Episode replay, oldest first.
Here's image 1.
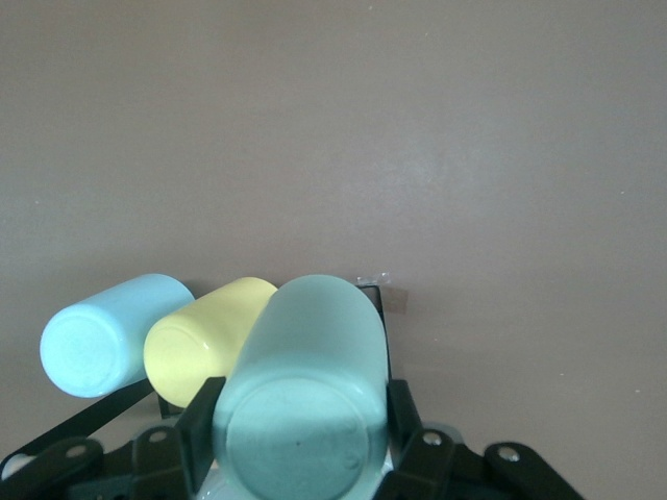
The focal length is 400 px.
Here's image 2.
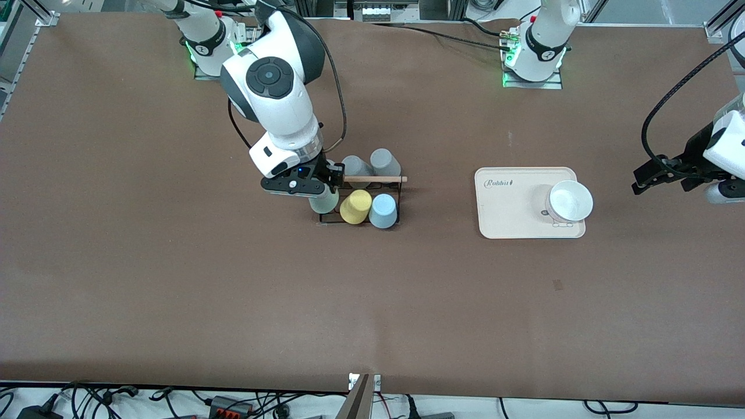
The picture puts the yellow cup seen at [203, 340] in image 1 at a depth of 9.1 inches.
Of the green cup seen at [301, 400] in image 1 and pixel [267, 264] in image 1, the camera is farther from pixel [267, 264] in image 1.
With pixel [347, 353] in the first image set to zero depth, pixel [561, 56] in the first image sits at 9.0 inches.
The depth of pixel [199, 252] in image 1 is 15.6 inches.
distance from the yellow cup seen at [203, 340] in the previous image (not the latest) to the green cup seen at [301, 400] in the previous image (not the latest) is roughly 5.1 inches
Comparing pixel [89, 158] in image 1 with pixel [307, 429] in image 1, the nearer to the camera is pixel [307, 429] in image 1.
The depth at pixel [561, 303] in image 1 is 14.6 inches.
